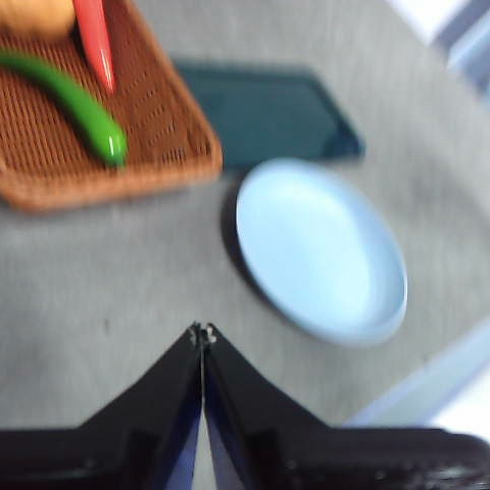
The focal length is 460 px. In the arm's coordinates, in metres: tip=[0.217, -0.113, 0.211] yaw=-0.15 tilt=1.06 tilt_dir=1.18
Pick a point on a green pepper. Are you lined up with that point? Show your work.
Green pepper: at (63, 96)
Where the gripper would land, going straight down: (70, 478)
Error right in the image ≈ -0.064 m
Error up in the image ≈ 0.275 m
Image right, in the arm's axes = (cos(yaw), sin(yaw)) = (cos(-0.15), sin(-0.15)) = (0.989, -0.149)
Image up, in the arm's axes = (-sin(yaw), cos(yaw)) = (0.149, 0.989)
Move = error right · image right + error up · image up = -0.064 · (0.989, -0.149) + 0.275 · (0.149, 0.989) = (-0.022, 0.282) m
Target = tip + move = (0.217, -0.113) + (-0.022, 0.282) = (0.195, 0.169) m
Length of the move = √((-0.022)² + 0.282²) = 0.283 m
Lined up (within 0.02 m)? 0.283 ≥ 0.02, so no
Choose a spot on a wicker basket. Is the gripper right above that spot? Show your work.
Wicker basket: at (174, 142)
Where the gripper would land, going straight down: (70, 478)
Error right in the image ≈ 0.035 m
Error up in the image ≈ 0.264 m
Image right, in the arm's axes = (cos(yaw), sin(yaw)) = (cos(-0.15), sin(-0.15)) = (0.989, -0.149)
Image up, in the arm's axes = (-sin(yaw), cos(yaw)) = (0.149, 0.989)
Move = error right · image right + error up · image up = 0.035 · (0.989, -0.149) + 0.264 · (0.149, 0.989) = (0.074, 0.256) m
Target = tip + move = (0.217, -0.113) + (0.074, 0.256) = (0.291, 0.143) m
Length of the move = √(0.074² + 0.256²) = 0.266 m
Lined up (within 0.02 m)? 0.266 ≥ 0.02, so no
